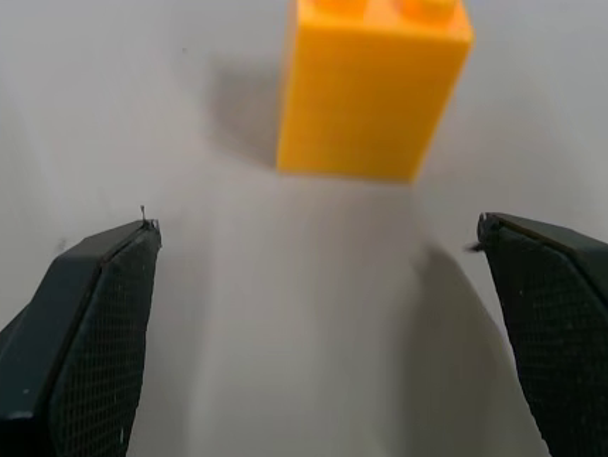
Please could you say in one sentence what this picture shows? The picture shows a yellow-orange studded block on a light grey surface, just beyond the two dark fingers of a gripper.
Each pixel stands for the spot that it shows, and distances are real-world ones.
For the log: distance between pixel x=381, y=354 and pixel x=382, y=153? 1.6 in
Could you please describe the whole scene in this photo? A yellow-orange toy building block with round studs on top sits on a plain, light grey surface, partly cut off by the top edge of the photo. Two dark gripper fingers with textured inner faces reach in from the lower left and lower right. Soft shadows fall across the surface, and the picture is slightly blurry.
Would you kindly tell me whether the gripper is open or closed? The gripper is open.
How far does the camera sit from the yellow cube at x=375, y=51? 3.8 in
